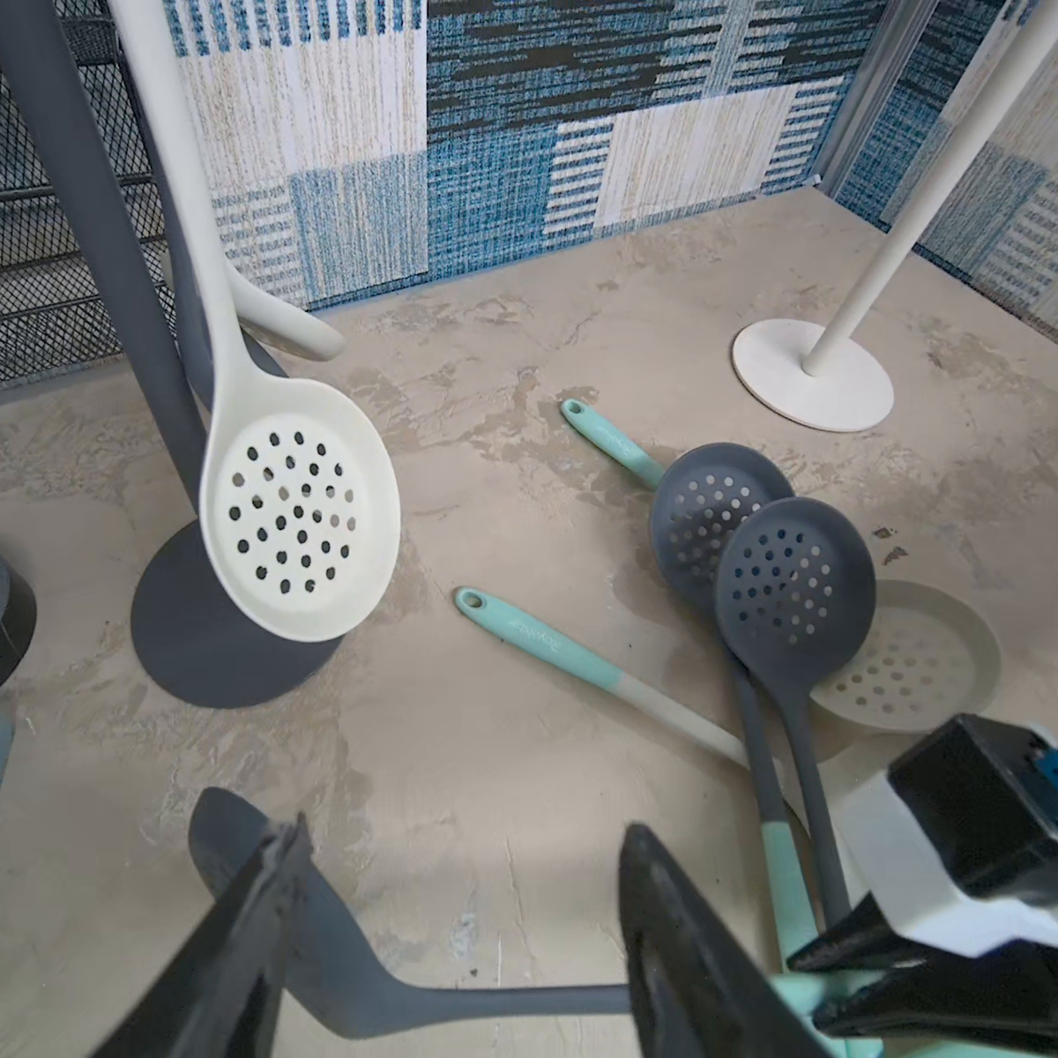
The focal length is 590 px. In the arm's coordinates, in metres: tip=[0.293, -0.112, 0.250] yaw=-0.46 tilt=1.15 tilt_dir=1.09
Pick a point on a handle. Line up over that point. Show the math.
Handle: pixel (487, 611)
Going straight down, the gripper lands at: (443, 962)
Gap right in the image ≈ 0.024 m
Gap up in the image ≈ 0.168 m
Image right, in the arm's axes = (cos(yaw), sin(yaw)) = (cos(-0.46), sin(-0.46)) = (0.896, -0.444)
Image up, in the arm's axes = (-sin(yaw), cos(yaw)) = (0.444, 0.896)
Move = gap right * image right + gap up * image up = 0.024 * (0.896, -0.444) + 0.168 * (0.444, 0.896) = (0.096, 0.140) m
Goal = tip + move = (0.293, -0.112) + (0.096, 0.140) = (0.389, 0.028) m
Distance to move = sqrt(0.096^2 + 0.140^2) = 0.170 m
Lined up before moving (within 0.02 m)? 0.170 >= 0.02, so no
